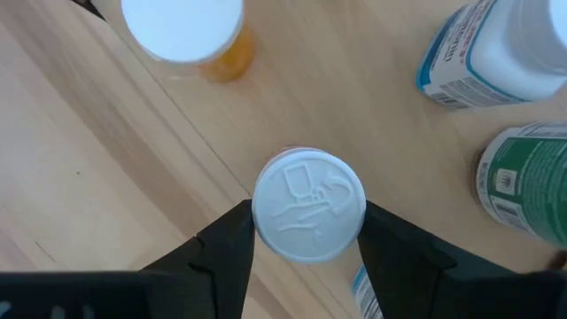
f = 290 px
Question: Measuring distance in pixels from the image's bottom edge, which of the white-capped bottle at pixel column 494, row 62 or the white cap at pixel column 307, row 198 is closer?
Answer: The white cap

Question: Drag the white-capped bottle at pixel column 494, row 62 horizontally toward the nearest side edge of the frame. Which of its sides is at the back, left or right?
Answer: Left

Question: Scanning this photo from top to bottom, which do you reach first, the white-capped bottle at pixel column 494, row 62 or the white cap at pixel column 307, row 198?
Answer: The white-capped bottle

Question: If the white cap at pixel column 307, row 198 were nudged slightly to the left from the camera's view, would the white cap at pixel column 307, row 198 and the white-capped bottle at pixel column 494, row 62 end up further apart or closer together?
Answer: Further apart

